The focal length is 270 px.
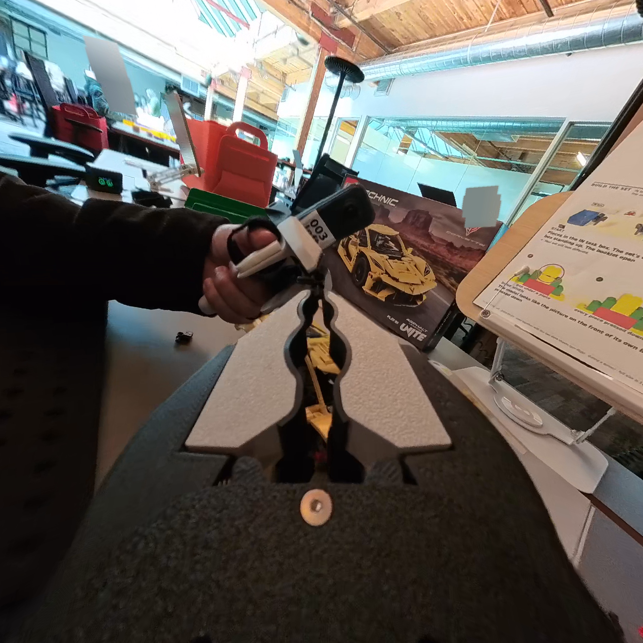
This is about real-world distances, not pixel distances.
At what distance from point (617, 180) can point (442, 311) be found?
0.945 ft

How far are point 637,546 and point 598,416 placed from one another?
9.562ft

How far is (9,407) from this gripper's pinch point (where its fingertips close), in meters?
0.221

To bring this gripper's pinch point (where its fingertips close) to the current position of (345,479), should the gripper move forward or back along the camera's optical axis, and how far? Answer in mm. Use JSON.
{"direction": "forward", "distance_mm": 79}

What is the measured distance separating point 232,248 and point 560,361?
15.32 inches

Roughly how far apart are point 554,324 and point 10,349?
574 mm

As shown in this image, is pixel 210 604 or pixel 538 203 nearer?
pixel 210 604

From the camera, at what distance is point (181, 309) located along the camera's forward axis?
293mm

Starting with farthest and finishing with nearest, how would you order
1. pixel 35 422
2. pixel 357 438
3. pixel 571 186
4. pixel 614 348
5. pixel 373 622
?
pixel 571 186, pixel 614 348, pixel 35 422, pixel 357 438, pixel 373 622

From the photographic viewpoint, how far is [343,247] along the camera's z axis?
0.665 metres

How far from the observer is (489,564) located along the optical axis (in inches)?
1.69

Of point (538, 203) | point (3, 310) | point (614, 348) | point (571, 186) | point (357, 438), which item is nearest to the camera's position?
point (357, 438)

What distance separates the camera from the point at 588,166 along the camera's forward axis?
1.155 metres

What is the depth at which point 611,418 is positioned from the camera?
7.711ft

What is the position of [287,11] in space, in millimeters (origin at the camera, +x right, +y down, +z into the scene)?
(-509, -4633, 4037)

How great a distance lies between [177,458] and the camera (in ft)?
0.201

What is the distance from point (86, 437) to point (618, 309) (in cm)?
54.7

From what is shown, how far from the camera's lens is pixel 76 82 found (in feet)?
12.608

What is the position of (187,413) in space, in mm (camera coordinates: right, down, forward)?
(-36, 24, 71)

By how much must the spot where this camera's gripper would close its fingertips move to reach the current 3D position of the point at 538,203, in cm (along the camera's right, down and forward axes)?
(34.5, -17.3, 27.7)

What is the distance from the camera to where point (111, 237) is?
25.4cm

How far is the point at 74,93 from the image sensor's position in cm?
301.8

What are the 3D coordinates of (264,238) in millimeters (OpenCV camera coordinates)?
(-42, -61, 198)

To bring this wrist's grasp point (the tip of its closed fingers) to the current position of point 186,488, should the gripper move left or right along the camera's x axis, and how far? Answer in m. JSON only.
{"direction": "left", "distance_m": 0.027}

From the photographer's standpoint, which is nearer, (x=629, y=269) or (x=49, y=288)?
(x=49, y=288)

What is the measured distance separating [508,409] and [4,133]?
5.390 metres

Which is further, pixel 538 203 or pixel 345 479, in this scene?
pixel 538 203
